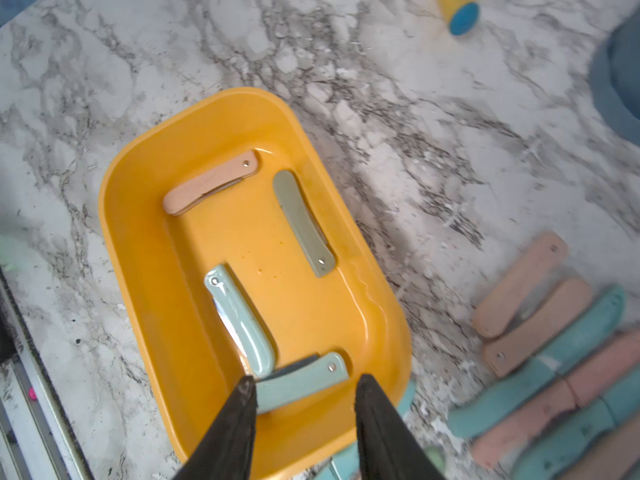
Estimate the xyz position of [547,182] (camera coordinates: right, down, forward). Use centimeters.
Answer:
(19.9, -4.7, 25.4)

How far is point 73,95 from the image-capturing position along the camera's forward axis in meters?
0.276

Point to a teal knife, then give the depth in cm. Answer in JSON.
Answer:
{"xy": [312, 377], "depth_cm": 21.7}

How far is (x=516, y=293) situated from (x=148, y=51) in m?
0.426

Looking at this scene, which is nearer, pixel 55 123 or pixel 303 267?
pixel 303 267

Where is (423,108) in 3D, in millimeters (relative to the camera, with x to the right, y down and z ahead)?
(98, -118, 268)

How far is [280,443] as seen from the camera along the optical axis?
18.7cm

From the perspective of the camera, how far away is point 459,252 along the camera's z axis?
244 mm

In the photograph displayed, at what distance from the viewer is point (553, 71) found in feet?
0.897

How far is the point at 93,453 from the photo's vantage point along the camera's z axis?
21.6 centimetres

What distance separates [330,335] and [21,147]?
14.75 inches

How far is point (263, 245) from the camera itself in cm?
24.3

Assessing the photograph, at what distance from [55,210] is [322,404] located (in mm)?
313

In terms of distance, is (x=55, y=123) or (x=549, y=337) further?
(x=55, y=123)

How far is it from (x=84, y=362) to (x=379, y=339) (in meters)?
0.263

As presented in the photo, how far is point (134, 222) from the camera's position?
21.3 cm

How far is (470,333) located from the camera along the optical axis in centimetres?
23.2

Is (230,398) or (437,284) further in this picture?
(437,284)
